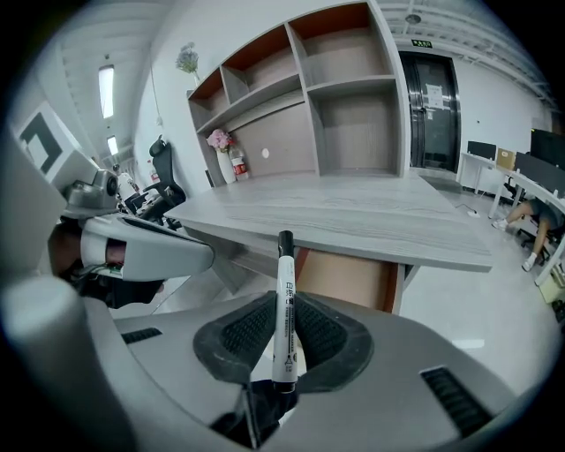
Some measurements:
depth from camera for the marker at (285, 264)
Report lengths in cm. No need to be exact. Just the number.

13

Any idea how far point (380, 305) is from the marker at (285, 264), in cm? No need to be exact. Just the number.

19

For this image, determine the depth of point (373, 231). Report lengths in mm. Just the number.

141

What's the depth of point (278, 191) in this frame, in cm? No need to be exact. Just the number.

36

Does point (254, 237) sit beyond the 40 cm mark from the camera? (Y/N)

N

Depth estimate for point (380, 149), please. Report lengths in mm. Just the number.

370

